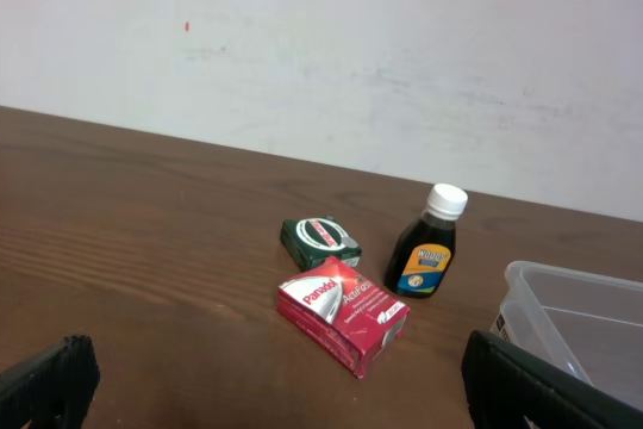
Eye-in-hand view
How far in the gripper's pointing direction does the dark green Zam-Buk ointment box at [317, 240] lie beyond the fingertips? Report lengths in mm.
267
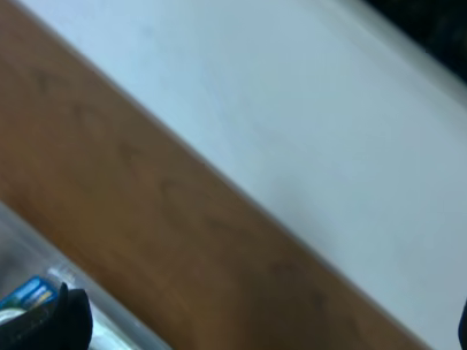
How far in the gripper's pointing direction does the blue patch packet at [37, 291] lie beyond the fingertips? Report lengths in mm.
269
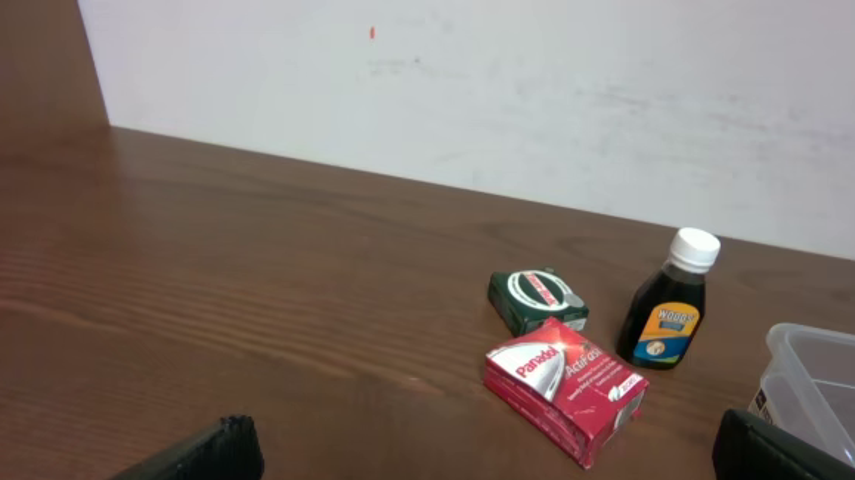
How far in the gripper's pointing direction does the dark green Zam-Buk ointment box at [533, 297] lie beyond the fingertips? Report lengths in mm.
267
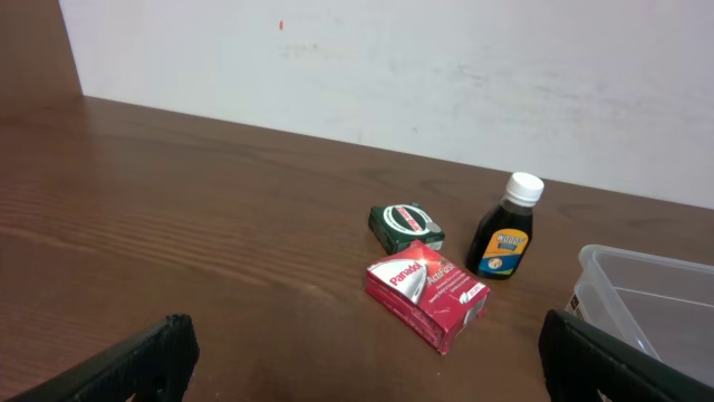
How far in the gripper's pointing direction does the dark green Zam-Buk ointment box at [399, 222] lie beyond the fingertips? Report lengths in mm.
269
